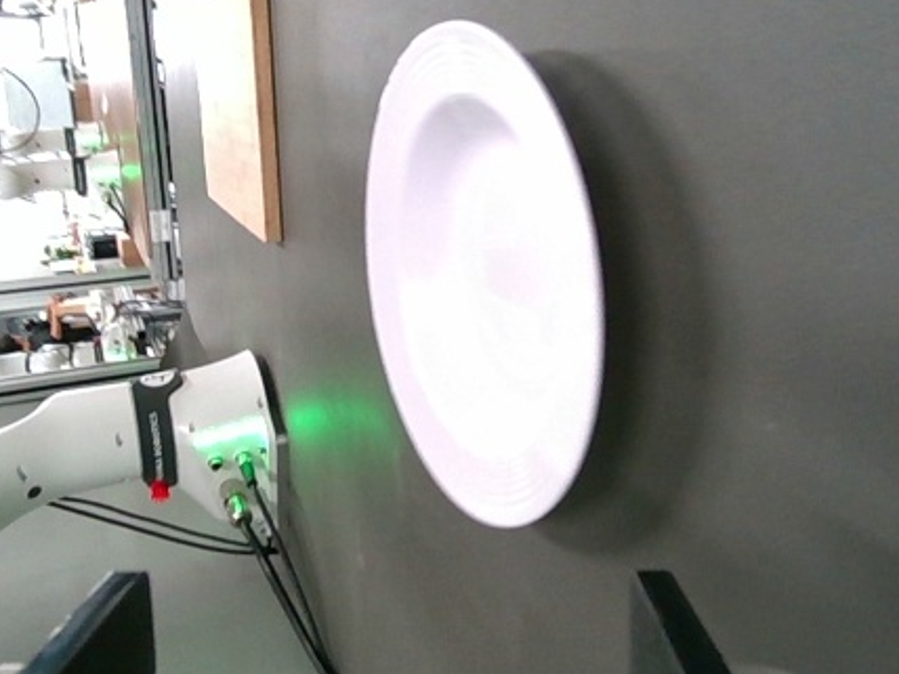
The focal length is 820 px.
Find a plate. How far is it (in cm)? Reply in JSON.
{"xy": [488, 280], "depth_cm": 38.3}
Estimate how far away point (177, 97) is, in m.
1.227
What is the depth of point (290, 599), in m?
0.898
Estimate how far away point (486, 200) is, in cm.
37.5
